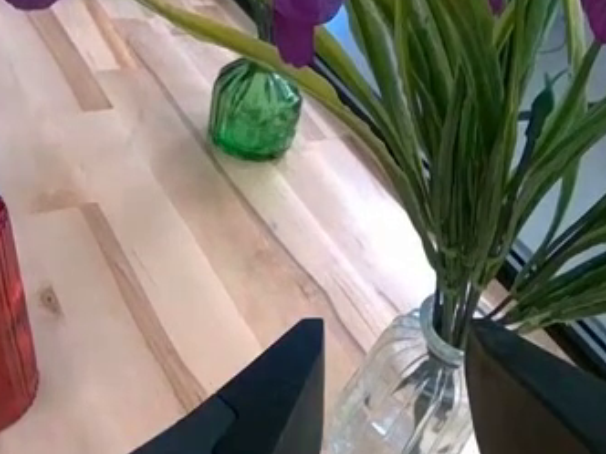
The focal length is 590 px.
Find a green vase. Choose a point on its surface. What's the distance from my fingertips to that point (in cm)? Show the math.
Where the fingertips would meet: at (410, 348), depth ≈ 10.9 cm
Green vase: at (256, 106), depth ≈ 42.2 cm
Ahead = object depth − fingertip depth = 42.2 − 10.9 = 31.3 cm
Right of the fingertips ≈ -7.9 cm
Down from the fingertips ≈ -11.9 cm
Distance = √(ahead² + right² + down²) = √(31.3² + (-7.9)² + (-11.9)²) = 34.4 cm
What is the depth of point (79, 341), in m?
0.31
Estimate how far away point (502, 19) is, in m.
0.12
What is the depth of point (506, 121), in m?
0.14
